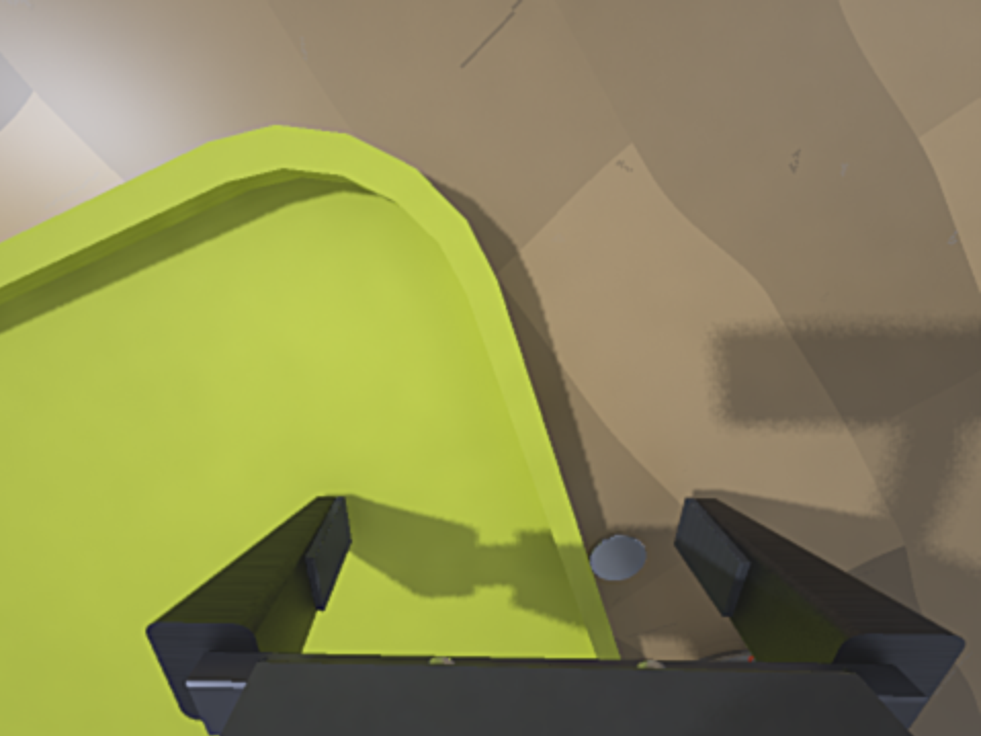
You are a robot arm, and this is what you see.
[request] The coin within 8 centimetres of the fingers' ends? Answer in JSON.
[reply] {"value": true}
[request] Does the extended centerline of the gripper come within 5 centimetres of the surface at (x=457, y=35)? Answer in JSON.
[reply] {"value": false}
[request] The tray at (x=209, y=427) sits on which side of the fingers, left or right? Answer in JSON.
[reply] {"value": "left"}
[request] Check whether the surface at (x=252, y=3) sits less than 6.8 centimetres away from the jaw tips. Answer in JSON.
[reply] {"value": false}
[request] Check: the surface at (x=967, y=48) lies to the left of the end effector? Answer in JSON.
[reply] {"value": false}
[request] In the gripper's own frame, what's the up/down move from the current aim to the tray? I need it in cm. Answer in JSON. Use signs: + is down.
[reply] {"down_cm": -3}
